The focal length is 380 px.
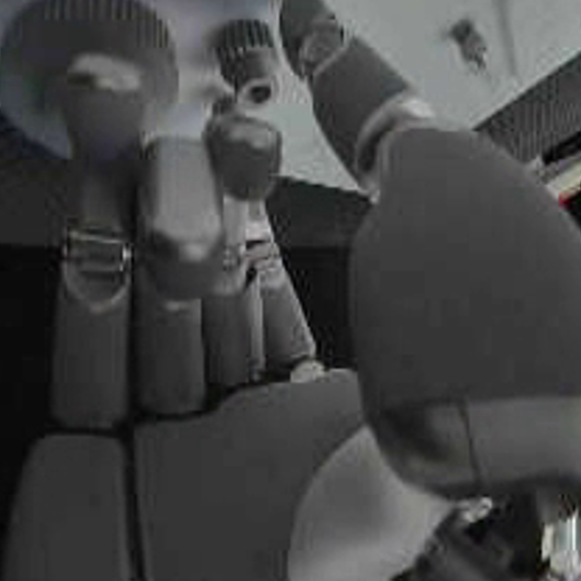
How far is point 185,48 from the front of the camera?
11.5cm

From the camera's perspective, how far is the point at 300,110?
0.570ft

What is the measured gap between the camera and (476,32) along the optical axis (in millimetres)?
145

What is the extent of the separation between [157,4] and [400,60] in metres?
0.120

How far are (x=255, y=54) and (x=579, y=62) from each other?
326mm

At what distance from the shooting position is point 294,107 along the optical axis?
170mm

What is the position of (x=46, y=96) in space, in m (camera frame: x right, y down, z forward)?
(-0.076, -0.042, 0.095)

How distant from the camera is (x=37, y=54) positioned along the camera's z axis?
8.2 centimetres

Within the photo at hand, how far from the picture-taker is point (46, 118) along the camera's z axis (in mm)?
103

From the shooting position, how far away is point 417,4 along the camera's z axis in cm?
12.8

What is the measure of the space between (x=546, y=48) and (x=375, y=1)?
0.155m

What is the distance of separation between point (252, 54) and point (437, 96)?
153 millimetres

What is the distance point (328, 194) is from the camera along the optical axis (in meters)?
0.318

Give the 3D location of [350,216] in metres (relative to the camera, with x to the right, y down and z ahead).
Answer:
(0.068, -0.066, 0.417)

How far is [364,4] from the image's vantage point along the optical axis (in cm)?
12.1

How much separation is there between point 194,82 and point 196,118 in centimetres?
2.2

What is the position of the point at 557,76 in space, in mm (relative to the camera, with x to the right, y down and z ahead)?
(244, -142, 260)
